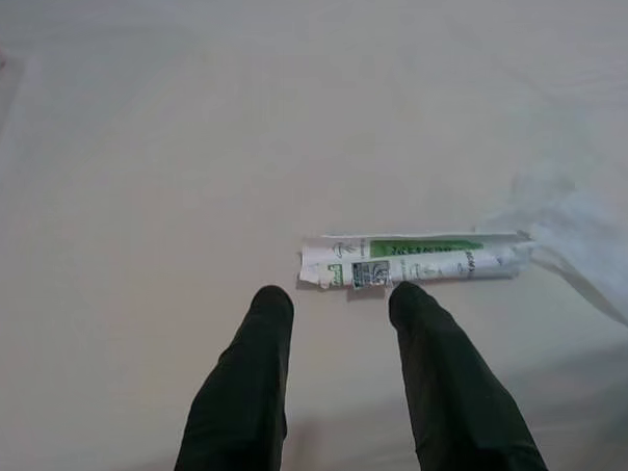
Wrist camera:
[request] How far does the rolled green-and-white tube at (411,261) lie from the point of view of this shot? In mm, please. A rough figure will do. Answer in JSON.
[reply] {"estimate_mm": 269}
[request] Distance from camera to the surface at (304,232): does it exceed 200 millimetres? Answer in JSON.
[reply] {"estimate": true}
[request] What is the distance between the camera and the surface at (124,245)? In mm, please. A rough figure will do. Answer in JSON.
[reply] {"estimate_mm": 319}
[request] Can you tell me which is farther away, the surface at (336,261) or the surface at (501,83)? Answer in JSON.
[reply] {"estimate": "surface at (501,83)"}
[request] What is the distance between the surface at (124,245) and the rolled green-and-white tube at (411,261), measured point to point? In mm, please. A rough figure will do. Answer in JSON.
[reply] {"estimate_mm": 211}
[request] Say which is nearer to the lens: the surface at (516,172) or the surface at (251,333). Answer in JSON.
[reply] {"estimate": "surface at (251,333)"}
